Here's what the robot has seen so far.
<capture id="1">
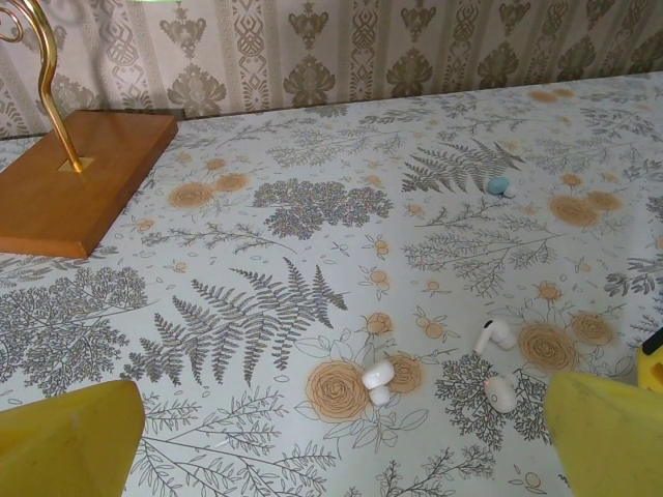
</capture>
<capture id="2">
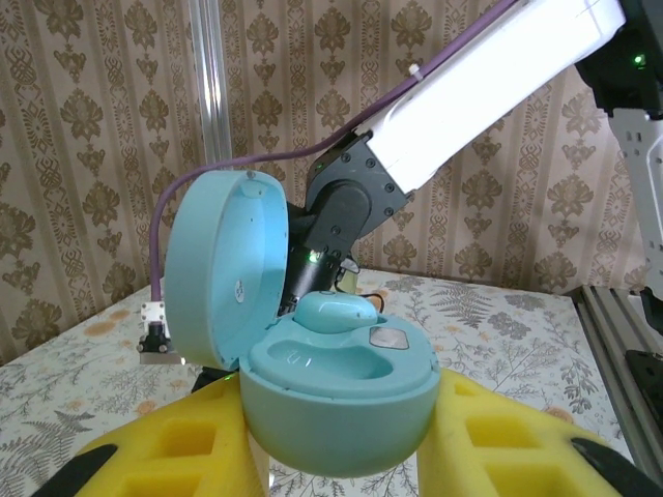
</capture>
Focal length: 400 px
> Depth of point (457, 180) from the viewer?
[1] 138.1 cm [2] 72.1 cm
[2] 72.1 cm
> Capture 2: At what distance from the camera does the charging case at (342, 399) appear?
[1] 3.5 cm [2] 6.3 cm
[2] 6.3 cm
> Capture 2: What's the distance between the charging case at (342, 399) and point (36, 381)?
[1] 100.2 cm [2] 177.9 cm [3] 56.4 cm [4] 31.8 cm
[3] 56.4 cm
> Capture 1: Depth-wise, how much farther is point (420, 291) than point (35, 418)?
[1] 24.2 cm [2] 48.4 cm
[1] 24.2 cm
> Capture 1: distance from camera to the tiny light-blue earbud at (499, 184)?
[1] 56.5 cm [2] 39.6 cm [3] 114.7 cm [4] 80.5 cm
[2] 39.6 cm
